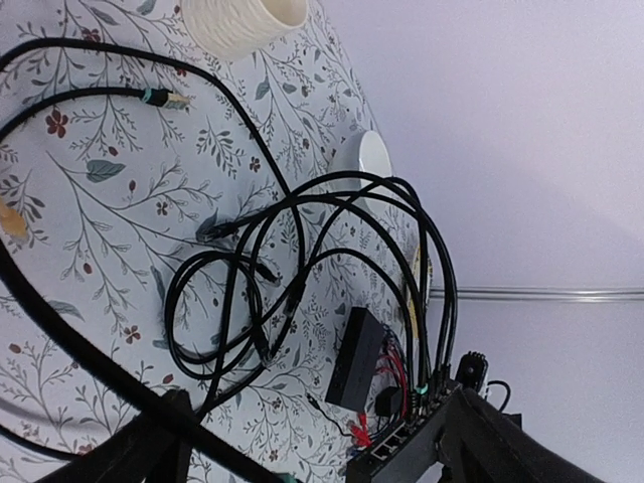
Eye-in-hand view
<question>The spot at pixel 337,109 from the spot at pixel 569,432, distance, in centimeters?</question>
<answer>Around 89.7 cm</answer>
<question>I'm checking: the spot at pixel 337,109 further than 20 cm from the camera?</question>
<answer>Yes</answer>
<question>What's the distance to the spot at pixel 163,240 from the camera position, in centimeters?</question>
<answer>Around 26.1 cm</answer>
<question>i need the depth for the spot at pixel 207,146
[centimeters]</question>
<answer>Around 30.1 cm</answer>
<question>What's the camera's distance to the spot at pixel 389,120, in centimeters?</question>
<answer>Around 63.0 cm</answer>
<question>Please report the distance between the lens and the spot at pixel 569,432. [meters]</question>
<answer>Around 0.590 m</answer>
